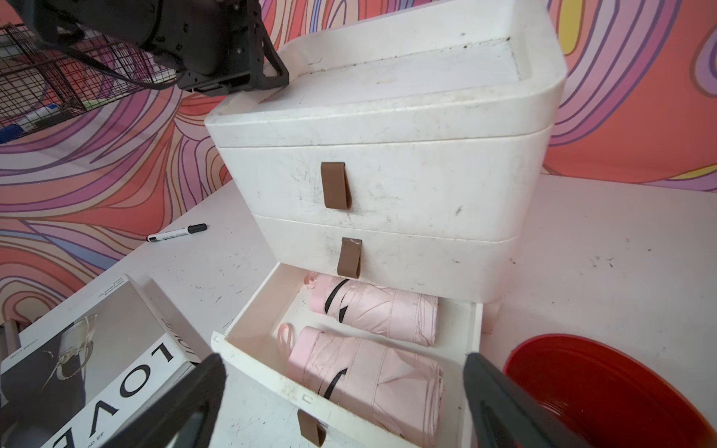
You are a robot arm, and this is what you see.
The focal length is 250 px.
Query: In this photo, does the point at column 317, row 381 lie less than 60 centimeters from the point the shot was taken from? Return a boolean.
Result: True
Query: Of the point at column 400, row 273 and the point at column 90, row 174, which is a longer way from the camera? Use a full sentence.
Result: Of the point at column 400, row 273 and the point at column 90, row 174, the camera is farther from the point at column 90, row 174.
Query: the depth at the point at column 542, row 345? Use a full sentence.
Result: The photo places the point at column 542, row 345 at a depth of 17.4 centimeters.
Query: Distance of the point at column 567, row 29 from the lens? Use a full sentence.
Result: Looking through the camera, the point at column 567, row 29 is about 38.3 centimeters away.
Query: Does the point at column 355, row 120 lie farther from the camera than the point at column 259, row 314? Return a boolean.
Result: False
